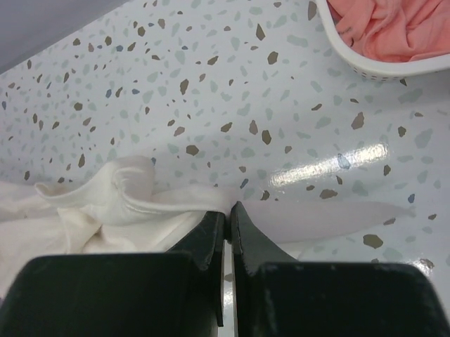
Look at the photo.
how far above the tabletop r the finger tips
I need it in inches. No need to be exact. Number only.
9
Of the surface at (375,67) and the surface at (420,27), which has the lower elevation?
surface at (420,27)
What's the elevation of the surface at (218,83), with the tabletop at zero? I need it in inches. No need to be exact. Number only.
0
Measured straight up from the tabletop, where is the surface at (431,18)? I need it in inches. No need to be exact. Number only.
2
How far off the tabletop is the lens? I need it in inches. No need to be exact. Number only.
14
